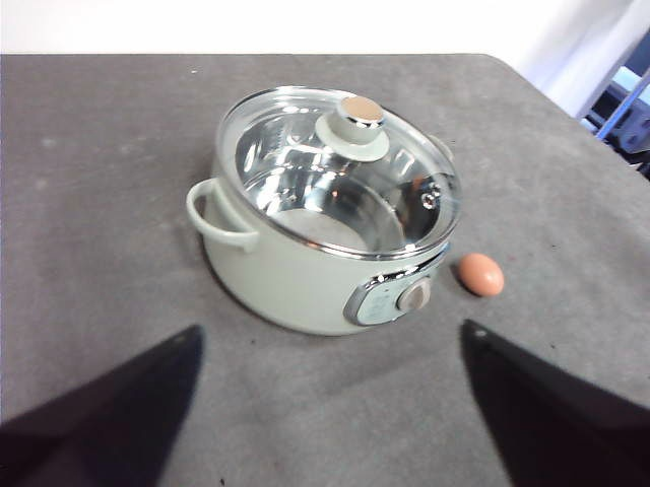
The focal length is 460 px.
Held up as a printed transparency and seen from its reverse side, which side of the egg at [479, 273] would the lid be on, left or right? right
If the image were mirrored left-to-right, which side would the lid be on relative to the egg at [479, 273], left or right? right
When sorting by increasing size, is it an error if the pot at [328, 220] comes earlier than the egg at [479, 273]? yes
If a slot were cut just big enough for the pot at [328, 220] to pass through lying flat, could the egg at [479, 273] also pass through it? yes
